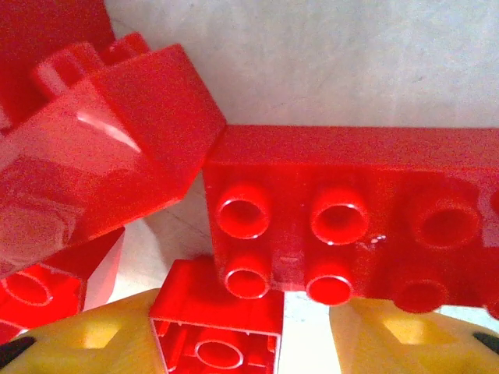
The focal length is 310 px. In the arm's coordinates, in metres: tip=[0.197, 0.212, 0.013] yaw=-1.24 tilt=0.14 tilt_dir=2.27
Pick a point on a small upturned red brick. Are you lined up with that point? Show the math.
Small upturned red brick: pixel (219, 331)
Spot straight below the gripper: (250, 303)
Error right in the picture ~ -0.006 m
Error up in the picture ~ 0.008 m, after correcting for the viewing angle (in raw pixels, the point is below the landing spot)
Picture right, in the arm's axes = (cos(yaw), sin(yaw)) = (cos(-1.24), sin(-1.24)) = (0.325, -0.946)
Picture up, in the arm's axes = (-sin(yaw), cos(yaw)) = (0.946, 0.325)
Move = error right * picture right + error up * picture up = -0.006 * (0.325, -0.946) + 0.008 * (0.946, 0.325) = (0.006, 0.008) m
Goal = tip + move = (0.197, 0.212) + (0.006, 0.008) = (0.203, 0.220) m
Distance to move = sqrt(0.006**2 + 0.008**2) = 0.010 m
Lined up (within 0.02 m)? 0.010 < 0.02, so yes
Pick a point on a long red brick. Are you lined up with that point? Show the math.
Long red brick: pixel (351, 219)
Spot straight below the gripper: (250, 303)
Error right in the picture ~ 0.020 m
Error up in the picture ~ 0.046 m
Picture right, in the arm's axes = (cos(yaw), sin(yaw)) = (cos(-1.24), sin(-1.24)) = (0.325, -0.946)
Picture up, in the arm's axes = (-sin(yaw), cos(yaw)) = (0.946, 0.325)
Move = error right * picture right + error up * picture up = 0.020 * (0.325, -0.946) + 0.046 * (0.946, 0.325) = (0.050, -0.004) m
Goal = tip + move = (0.197, 0.212) + (0.050, -0.004) = (0.247, 0.208) m
Distance to move = sqrt(0.050**2 + (-0.004)**2) = 0.050 m
Lined up (within 0.02 m)? 0.050 >= 0.02, so no
